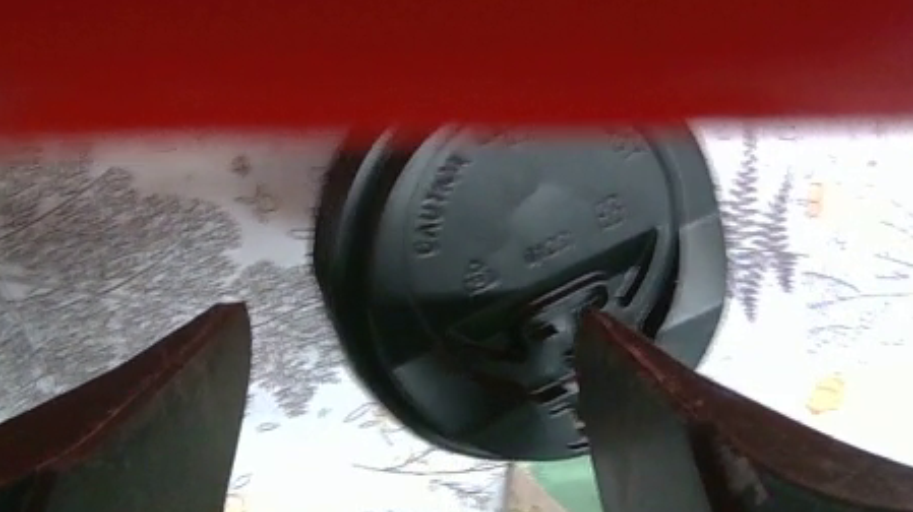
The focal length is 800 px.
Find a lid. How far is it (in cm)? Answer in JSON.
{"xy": [466, 244], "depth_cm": 15.0}
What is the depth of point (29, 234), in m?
0.22
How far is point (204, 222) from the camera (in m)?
0.24
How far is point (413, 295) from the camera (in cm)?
14.9
